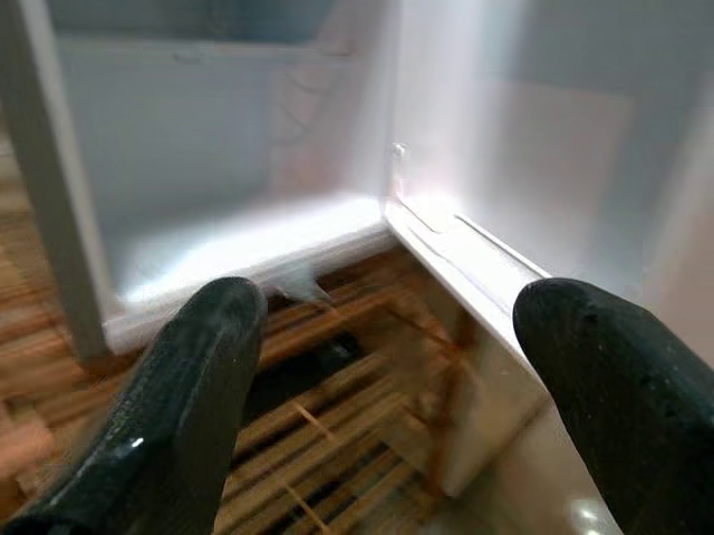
What distance is the spot at pixel (134,269) from the camera at?
A) 20.9 cm
B) 43.3 cm
C) 186.1 cm
D) 89.8 cm
B
What's the distance from my viewpoint to the spot at pixel (426,476)?
A) 61.5 cm
B) 126.1 cm
C) 42.9 cm
D) 88.1 cm
D
What's the camera's distance to the spot at pixel (453,169)?
A) 140.4 cm
B) 95.6 cm
C) 44.3 cm
D) 65.1 cm
C
From the camera's point of view, is the spot at pixel (407,162) or the spot at pixel (633,352) farther away?
A) the spot at pixel (633,352)
B) the spot at pixel (407,162)
B
From the camera, how far is the spot at pixel (406,118)?
A) 46.9 cm
B) 75.5 cm
A
From this vantage point, how far off is the spot at pixel (507,180)?
A) 38.0 cm
B) 19.9 cm
A
